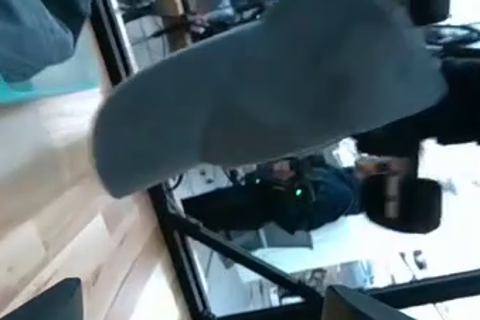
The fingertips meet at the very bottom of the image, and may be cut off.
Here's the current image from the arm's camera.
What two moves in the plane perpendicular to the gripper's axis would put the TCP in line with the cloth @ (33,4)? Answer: Left 13.0 cm; up 9.9 cm.
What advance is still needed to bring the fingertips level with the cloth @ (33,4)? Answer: 31.1 cm.
